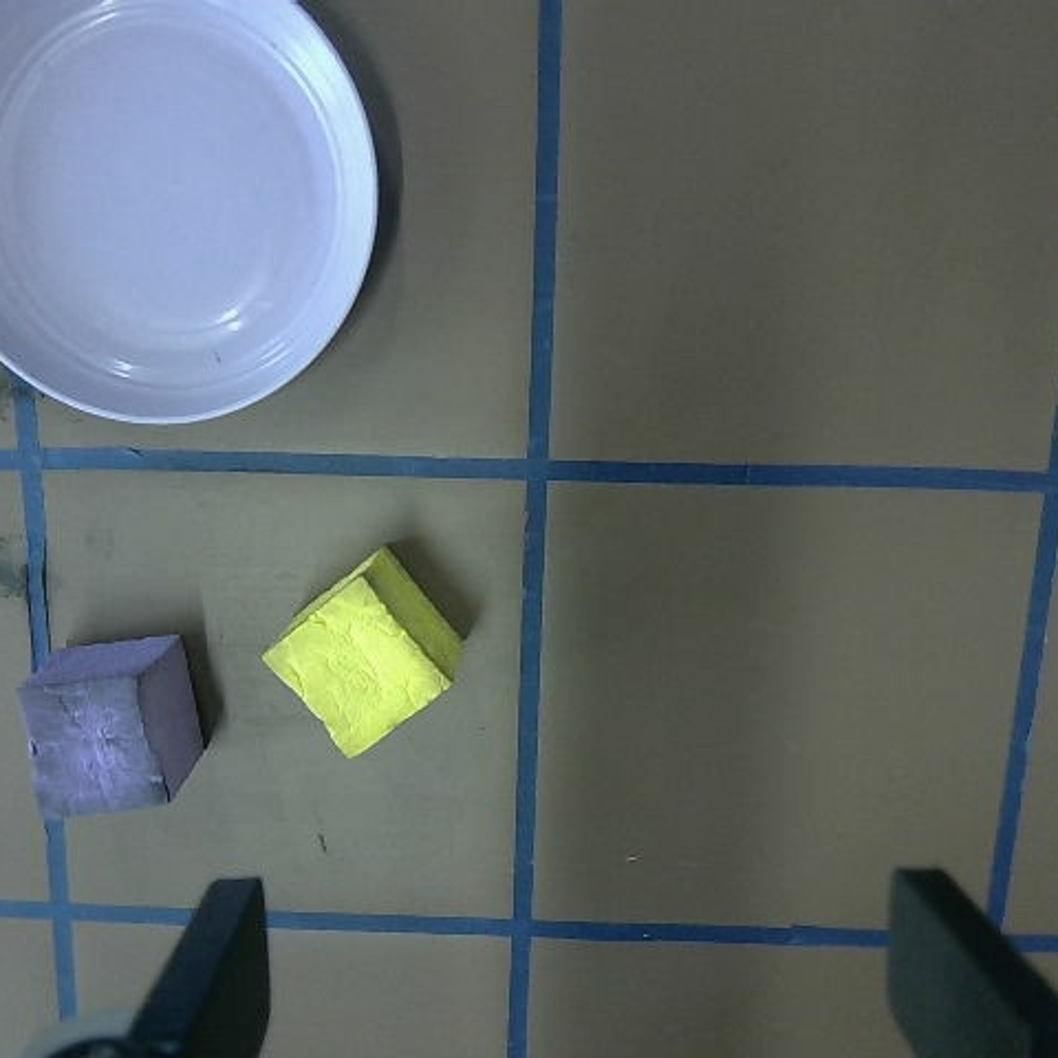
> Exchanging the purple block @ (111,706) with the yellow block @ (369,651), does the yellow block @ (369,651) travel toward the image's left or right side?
Left.
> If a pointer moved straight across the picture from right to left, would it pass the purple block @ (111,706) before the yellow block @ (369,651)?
No.
